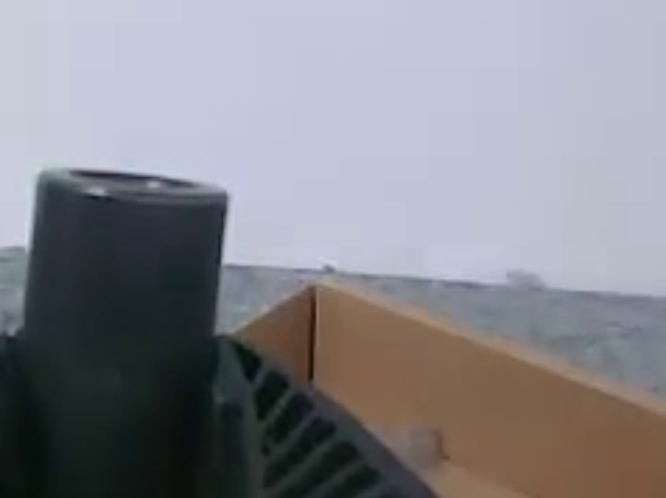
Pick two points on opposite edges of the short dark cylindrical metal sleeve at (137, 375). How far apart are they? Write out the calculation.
Physical span ≈ 1.9 cm
Edge pixels: (15, 359), (209, 386)
Span in the image = √((209 − 15)² + (386 − 359)²) = 196 px
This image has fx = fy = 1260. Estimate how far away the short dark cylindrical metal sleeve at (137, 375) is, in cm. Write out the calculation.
Depth = focal length × physical span / span in the image = 1260 × 1.9 / 196 = 12.2 cm
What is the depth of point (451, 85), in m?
0.419
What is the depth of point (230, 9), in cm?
42.7
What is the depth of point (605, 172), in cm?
41.8
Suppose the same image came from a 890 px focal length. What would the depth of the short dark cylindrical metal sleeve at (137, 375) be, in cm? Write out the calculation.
Depth = focal length × physical span / span in the image = 890 × 1.9 / 196 = 8.6 cm
